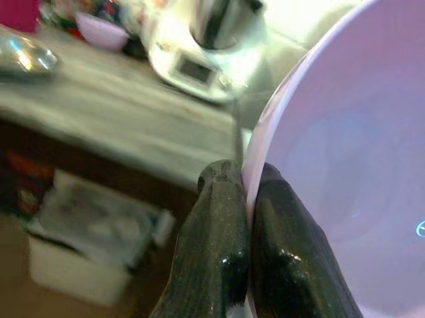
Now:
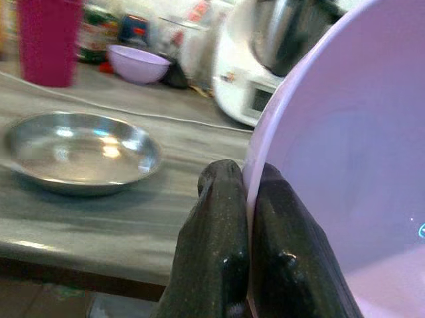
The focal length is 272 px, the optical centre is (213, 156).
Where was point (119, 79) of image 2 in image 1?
[84, 42]
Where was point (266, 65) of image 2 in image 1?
[197, 40]
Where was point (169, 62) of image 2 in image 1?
[127, 35]
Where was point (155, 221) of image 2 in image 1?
[28, 93]
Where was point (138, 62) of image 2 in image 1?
[97, 28]
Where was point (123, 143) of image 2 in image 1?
[37, 58]
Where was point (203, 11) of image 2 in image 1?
out of view
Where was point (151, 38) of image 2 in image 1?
[121, 17]
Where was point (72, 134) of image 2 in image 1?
out of view
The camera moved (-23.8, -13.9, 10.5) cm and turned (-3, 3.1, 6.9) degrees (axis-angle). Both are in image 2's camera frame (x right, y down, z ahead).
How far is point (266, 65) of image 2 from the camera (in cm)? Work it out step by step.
Same point in image 1: (197, 40)
Lens distortion: small
Without the rotation = (197, 40) rotated by (3, -3.1, -6.9) degrees = (166, 26)
Parallax in x = 166 − 266 = -100 px
Pixels from centre = 166 − 213 = -47 px
Depth = (focal length × move right − pixels from centre × move ahead) / parallax = (272 × (-23.8) − (-47) × 10.5) / (-100) = (-6473.6 − (-493.5)) / (-100) = -5980.1 / (-100) = 59.8 cm
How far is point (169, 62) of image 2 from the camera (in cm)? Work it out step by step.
Same point in image 1: (127, 35)
Lens distortion: small
Without the rotation = (127, 35) rotated by (3, -3.1, -6.9) degrees = (93, 28)
Parallax in x = 93 − 169 = -76 px
Pixels from centre = 93 − 213 = -120 px
Depth = (focal length × move right − pixels from centre × move ahead) / parallax = (272 × (-23.8) − (-120) × 10.5) / (-76) = (-6473.6 − (-1260)) / (-76) = -5213.6 / (-76) = 68.6 cm
